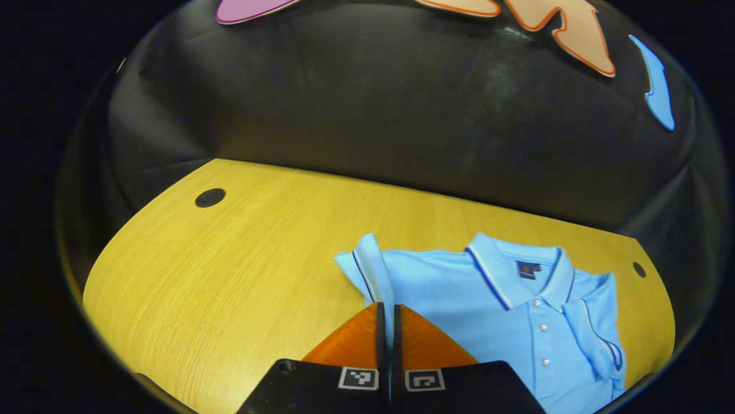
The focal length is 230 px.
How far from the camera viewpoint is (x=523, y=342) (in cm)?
13.6

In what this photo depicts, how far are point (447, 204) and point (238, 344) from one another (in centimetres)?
31.8

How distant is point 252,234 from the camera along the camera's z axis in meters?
0.234

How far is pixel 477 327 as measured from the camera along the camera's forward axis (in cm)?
16.0

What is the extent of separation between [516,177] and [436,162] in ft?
0.438

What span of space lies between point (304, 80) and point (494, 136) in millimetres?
284

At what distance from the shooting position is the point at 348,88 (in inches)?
10.60

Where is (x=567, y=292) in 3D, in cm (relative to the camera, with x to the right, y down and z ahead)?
(23.3, 11.6, 17.1)

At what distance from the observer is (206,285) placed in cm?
16.7

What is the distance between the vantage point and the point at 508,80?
0.678 ft

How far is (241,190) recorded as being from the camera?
0.310 m

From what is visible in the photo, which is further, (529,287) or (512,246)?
(512,246)

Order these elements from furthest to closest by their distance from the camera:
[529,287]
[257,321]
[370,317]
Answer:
[529,287] > [257,321] > [370,317]

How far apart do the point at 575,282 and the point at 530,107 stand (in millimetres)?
275

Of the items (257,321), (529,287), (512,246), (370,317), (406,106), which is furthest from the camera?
(406,106)

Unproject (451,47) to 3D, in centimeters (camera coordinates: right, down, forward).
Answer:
(9.5, -22.7, 20.0)

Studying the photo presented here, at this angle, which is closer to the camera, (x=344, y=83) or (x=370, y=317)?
(x=370, y=317)

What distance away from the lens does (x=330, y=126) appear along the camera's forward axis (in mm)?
314

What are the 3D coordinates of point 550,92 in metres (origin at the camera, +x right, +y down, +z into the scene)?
(0.239, -0.183, 0.193)

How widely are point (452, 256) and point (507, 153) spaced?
7.60 inches

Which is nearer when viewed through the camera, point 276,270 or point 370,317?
point 370,317

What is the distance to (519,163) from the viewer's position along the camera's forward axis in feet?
0.918

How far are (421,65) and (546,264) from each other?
33.4cm
